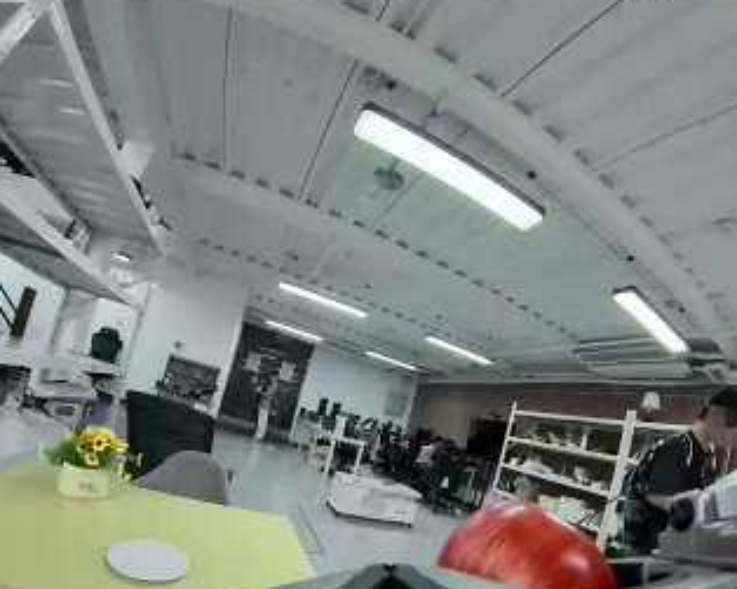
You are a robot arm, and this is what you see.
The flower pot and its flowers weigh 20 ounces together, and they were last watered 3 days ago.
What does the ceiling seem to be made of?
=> Corrugated metal panels
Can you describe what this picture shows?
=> It shows a tilted view of a large indoor workspace with a table in front, shelves, desks, chairs, people and long ceiling lights.
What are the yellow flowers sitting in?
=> The yellow flowers are in a small white pot.
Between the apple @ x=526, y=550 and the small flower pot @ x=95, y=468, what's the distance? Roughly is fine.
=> In the real scene, the apple @ x=526, y=550 and the small flower pot @ x=95, y=468 are separated by 97 cm, point to point.
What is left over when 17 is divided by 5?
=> The remainder is 2.
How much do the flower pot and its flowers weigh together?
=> Together they weigh 20 ounces.
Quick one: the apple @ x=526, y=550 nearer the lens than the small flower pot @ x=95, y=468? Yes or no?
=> Yes
